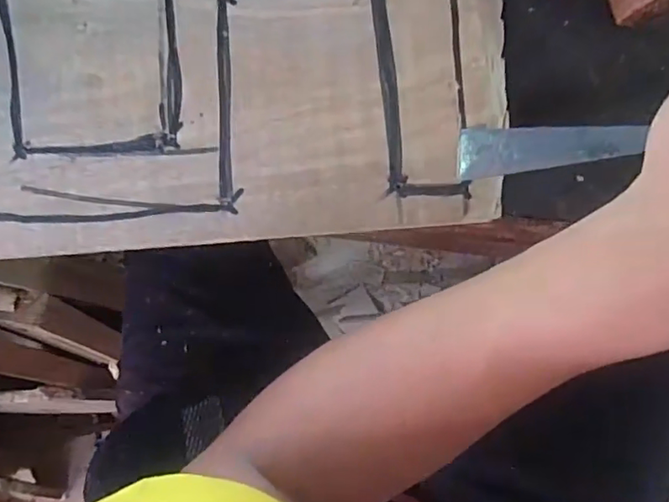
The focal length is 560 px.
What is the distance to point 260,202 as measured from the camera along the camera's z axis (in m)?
0.269

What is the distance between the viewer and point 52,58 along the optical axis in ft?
0.898

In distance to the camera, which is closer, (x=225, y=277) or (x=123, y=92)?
(x=123, y=92)

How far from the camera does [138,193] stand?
0.890 feet

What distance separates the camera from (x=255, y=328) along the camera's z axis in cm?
50.4

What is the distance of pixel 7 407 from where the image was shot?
736mm

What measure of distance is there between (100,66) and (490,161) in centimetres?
19.5

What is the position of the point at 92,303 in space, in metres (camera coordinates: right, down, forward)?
(-0.252, 0.055, 0.561)

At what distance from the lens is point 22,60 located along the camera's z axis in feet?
0.901

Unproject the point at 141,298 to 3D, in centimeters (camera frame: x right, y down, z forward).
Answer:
(-16.4, 4.0, 46.0)

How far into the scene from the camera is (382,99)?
269mm

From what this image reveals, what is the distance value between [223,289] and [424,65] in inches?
11.07

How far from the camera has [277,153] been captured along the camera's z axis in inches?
10.56

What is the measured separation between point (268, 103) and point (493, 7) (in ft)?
0.383

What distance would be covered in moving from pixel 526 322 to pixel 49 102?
245mm

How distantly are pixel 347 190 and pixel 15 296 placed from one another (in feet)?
1.304

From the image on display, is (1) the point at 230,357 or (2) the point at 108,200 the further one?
(1) the point at 230,357

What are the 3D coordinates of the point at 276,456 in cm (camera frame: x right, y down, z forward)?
(-2.6, 8.8, 23.5)

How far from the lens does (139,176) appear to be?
0.891 feet

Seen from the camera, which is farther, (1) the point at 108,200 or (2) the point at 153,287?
(2) the point at 153,287

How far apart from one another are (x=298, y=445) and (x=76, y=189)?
166 mm
